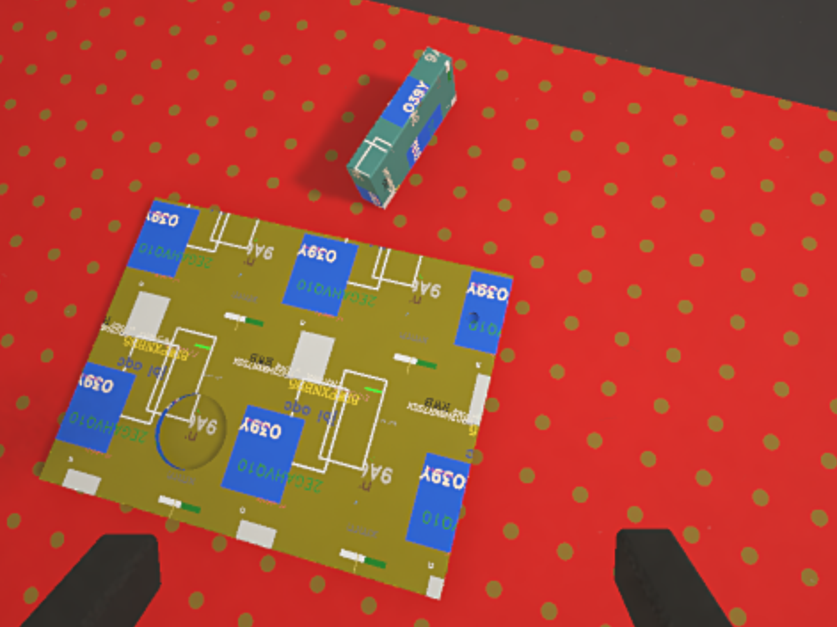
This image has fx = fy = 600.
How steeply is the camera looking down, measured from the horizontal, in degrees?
around 76°
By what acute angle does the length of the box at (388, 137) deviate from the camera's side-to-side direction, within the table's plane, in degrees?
around 59°
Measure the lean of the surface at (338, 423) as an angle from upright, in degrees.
around 90°
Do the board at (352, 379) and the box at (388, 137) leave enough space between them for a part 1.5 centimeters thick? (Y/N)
Y
